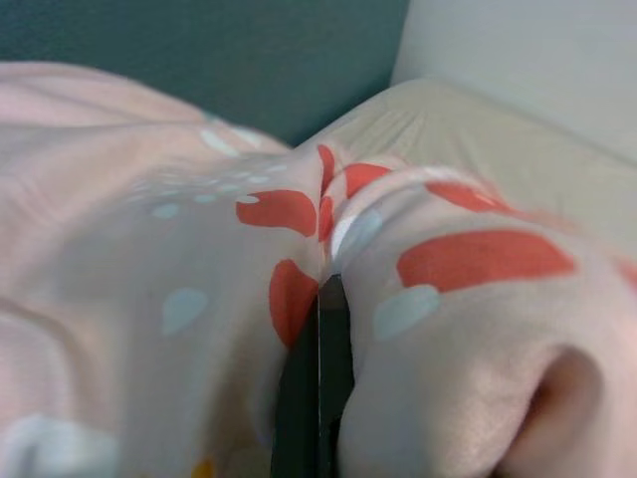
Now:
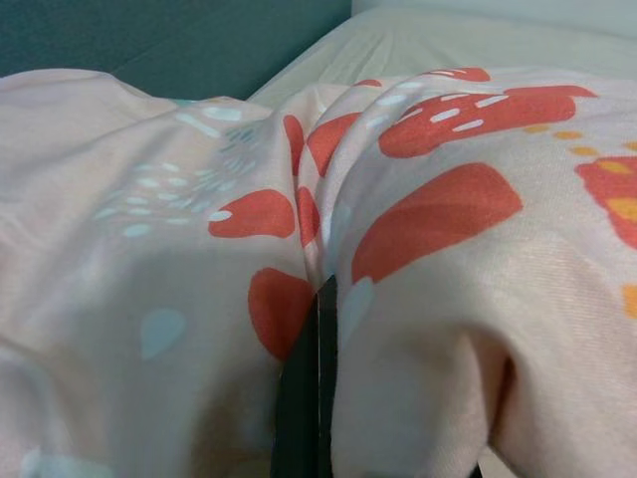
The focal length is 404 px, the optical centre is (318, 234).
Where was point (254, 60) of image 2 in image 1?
[289, 128]
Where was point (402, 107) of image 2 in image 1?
hidden
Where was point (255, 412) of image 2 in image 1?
moved
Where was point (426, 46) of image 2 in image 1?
[452, 135]
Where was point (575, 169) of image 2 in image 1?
out of view
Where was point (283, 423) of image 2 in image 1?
on the gripper
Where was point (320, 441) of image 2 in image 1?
on the gripper
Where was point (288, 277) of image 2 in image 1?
moved
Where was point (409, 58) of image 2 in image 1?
[432, 146]
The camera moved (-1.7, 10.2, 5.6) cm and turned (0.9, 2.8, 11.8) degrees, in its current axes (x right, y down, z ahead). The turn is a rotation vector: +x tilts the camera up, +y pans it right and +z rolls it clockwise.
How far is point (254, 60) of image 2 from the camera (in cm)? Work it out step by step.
Match in image 1: (289, 128)
Lens distortion: small
Corrected for the turn = (289, 128) rotated by (-0.9, -2.8, -11.8) degrees = (249, 144)
Parallax in y = 144 - 60 = 84 px
Pixels from centre = 144 - 234 = -90 px
Depth = (focal length * move down - pixels from centre * move ahead) / parallax = (404 * 10.2 - (-90) * 5.6) / 84 = (4120.8 - (-504)) / 84 = 4624.8 / 84 = 55.1 cm
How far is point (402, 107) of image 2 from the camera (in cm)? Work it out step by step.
Match in image 1: hidden, so can't triangulate
Depth ≈ 11.9 cm
